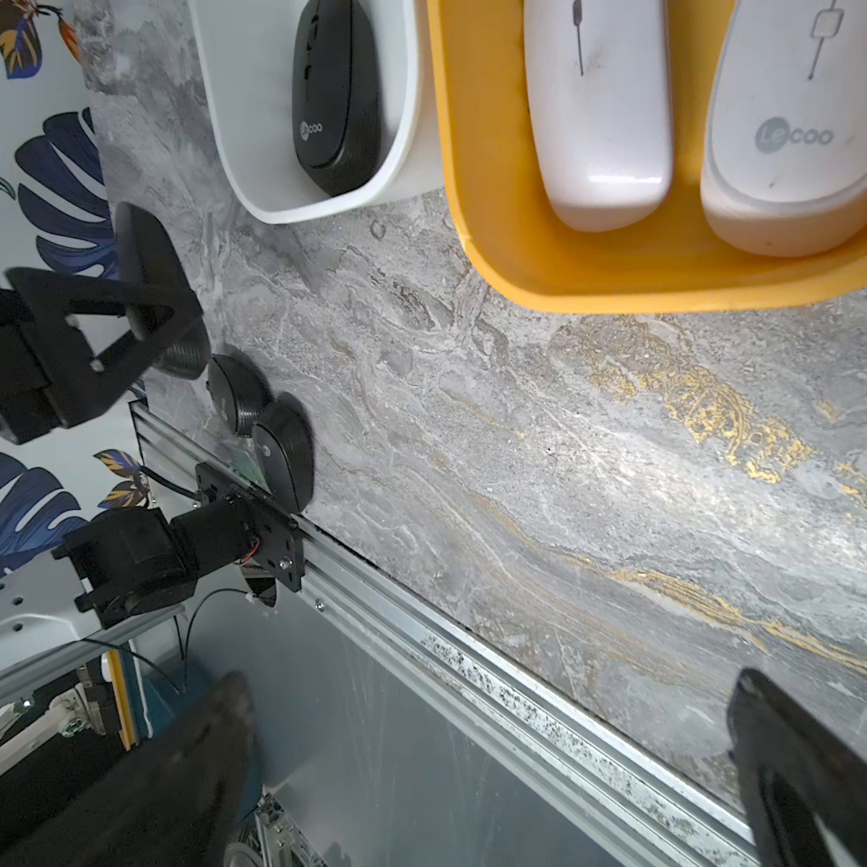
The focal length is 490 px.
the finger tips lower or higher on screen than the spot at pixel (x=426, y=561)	Lower
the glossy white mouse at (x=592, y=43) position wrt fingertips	Right by 3 centimetres, up by 12 centimetres, forward by 15 centimetres
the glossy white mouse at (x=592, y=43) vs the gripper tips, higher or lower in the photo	Higher
